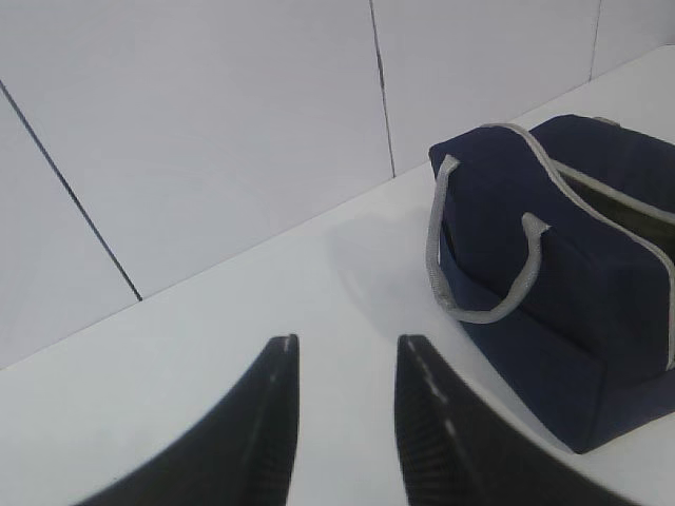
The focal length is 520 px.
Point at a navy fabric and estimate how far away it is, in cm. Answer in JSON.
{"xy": [582, 345], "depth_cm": 35.6}
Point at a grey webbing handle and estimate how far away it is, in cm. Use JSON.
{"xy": [535, 227], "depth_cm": 35.6}
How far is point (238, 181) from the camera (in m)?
0.66
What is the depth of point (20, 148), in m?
0.52
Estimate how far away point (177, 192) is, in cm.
63.0
